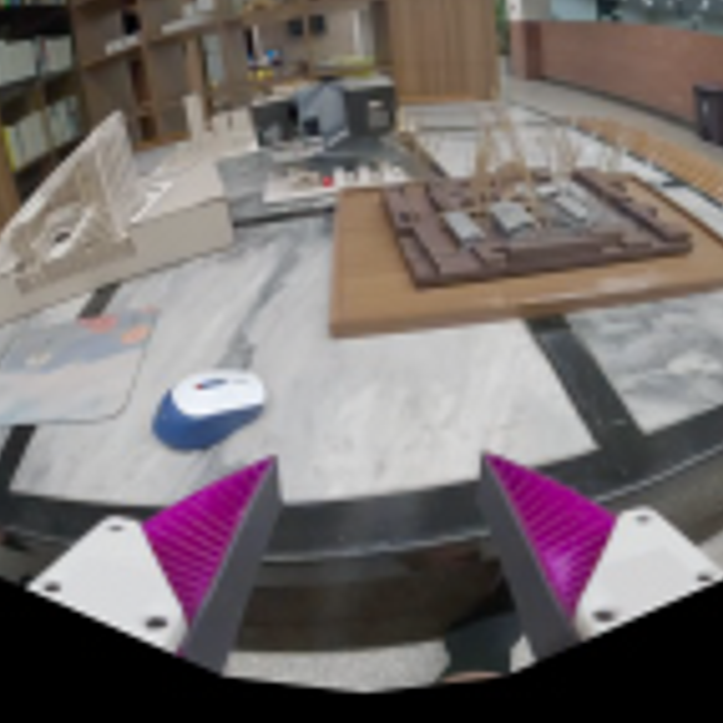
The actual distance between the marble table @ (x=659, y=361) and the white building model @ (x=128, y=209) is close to 29.8in.
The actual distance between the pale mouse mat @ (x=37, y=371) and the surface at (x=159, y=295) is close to 8.3in.
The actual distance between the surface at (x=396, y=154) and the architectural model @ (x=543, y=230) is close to 17.0in.
